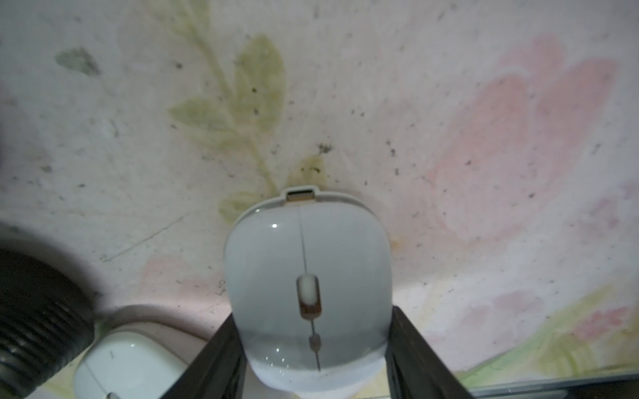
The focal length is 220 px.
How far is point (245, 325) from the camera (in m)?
0.076
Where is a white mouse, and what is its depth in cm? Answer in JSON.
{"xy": [308, 248], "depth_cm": 6.9}
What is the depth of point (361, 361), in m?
0.079
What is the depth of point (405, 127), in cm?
7.0
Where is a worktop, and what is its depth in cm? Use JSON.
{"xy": [484, 173], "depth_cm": 8.0}
